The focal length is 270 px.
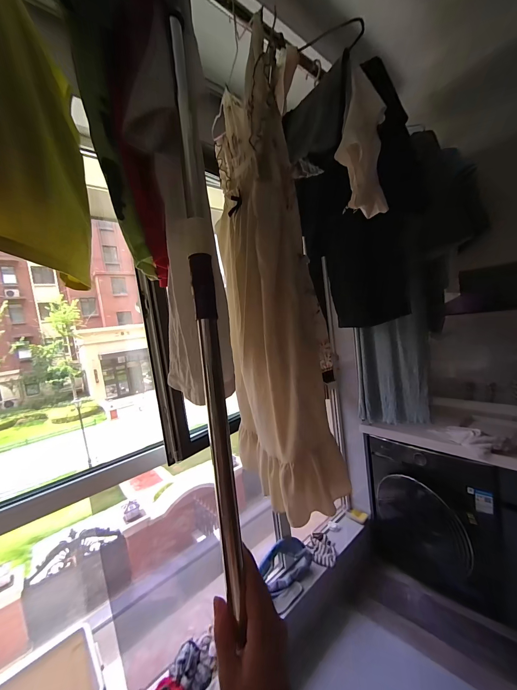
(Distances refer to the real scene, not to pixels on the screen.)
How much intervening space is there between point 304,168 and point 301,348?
0.485m

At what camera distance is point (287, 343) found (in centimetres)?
56.5

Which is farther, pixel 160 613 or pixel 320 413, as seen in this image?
pixel 160 613

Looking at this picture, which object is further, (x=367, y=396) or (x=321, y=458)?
(x=367, y=396)

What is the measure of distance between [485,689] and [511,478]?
2.863ft

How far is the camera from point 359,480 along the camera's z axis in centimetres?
177.8

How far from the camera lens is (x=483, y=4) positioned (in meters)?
0.930

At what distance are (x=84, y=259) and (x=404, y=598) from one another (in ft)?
6.691

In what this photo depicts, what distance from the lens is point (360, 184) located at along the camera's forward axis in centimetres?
57.1

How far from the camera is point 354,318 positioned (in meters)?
1.027

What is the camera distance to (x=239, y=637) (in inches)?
10.29

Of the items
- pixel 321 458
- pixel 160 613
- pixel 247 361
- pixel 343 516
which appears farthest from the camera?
pixel 343 516

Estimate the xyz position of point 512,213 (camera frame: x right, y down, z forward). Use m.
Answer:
(1.238, -0.642, 1.307)

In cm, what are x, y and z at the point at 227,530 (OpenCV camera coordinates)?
(-3.2, 19.1, 27.7)

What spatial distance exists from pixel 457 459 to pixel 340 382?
2.316 ft

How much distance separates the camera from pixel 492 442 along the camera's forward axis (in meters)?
1.166

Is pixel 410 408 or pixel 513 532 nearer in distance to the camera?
pixel 410 408

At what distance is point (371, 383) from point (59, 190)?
1131 mm

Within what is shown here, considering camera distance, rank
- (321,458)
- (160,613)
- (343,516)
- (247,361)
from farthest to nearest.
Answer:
(343,516) > (160,613) > (247,361) > (321,458)

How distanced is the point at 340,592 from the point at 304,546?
0.321 m

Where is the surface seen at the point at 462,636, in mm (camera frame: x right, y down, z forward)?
(923, 1314, 1211)

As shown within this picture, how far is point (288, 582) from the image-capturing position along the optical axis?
138.7cm

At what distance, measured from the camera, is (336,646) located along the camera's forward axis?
1289 millimetres
